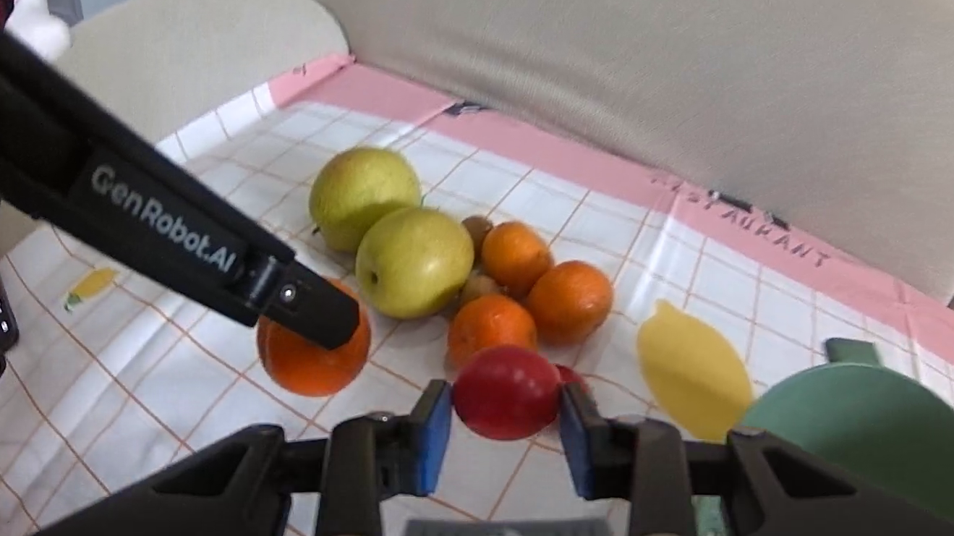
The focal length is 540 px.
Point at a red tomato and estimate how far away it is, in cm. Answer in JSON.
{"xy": [507, 391], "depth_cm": 14.0}
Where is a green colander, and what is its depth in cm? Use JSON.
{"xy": [890, 453], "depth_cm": 22.0}
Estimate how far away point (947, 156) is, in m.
0.387
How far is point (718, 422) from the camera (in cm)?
27.8
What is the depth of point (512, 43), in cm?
52.5
